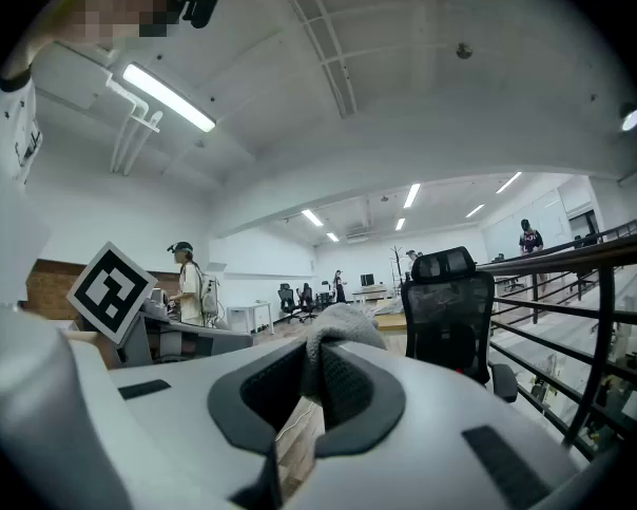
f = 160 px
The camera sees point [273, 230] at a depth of 4.8m.
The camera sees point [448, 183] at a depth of 3.4m.
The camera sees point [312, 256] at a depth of 6.5m.
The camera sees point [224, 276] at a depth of 3.0m.
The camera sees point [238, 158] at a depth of 2.4m.
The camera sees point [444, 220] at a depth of 4.8m.
